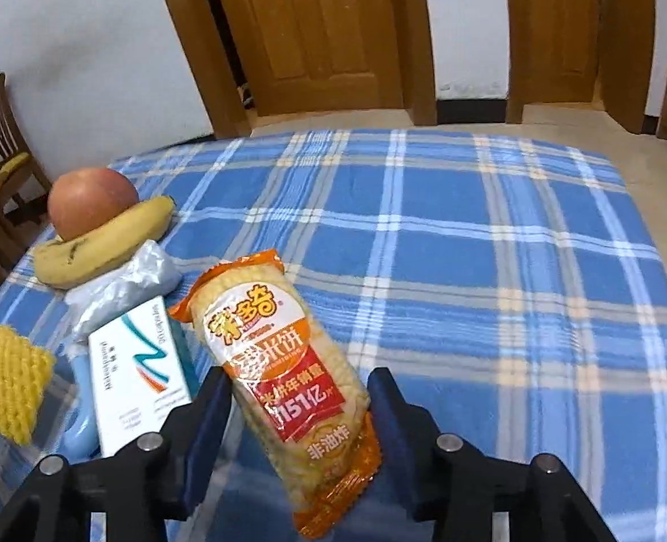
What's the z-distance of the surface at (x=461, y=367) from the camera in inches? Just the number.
5.4
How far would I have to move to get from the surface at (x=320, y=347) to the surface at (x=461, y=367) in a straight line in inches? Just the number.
2.5
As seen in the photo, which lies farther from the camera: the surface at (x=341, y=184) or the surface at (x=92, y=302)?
surface at (x=341, y=184)
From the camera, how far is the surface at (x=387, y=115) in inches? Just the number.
61.5
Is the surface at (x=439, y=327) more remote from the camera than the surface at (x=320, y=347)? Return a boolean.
true
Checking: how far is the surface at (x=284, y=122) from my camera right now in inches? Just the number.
65.7
